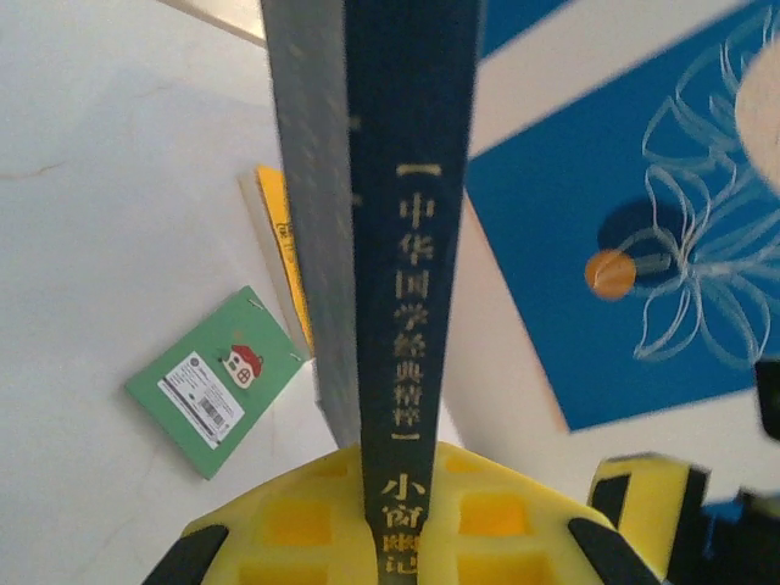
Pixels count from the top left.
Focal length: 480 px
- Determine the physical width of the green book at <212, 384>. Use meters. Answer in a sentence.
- The real width of the green book at <212, 384> is roughly 0.089 meters.
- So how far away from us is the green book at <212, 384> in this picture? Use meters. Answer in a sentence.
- The camera is separated from the green book at <212, 384> by 0.369 meters.
